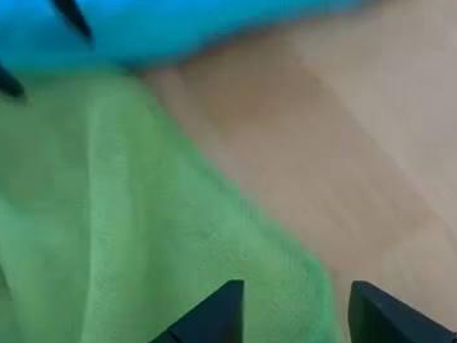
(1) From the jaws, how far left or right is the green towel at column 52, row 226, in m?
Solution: 0.102 to the left
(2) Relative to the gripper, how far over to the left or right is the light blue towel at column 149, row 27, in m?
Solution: 0.057 to the left
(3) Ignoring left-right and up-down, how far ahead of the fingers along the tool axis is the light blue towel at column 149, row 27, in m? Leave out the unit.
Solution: 0.092
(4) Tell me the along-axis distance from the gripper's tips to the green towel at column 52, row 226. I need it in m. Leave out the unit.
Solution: 0.073
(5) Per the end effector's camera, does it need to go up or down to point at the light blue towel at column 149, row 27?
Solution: up
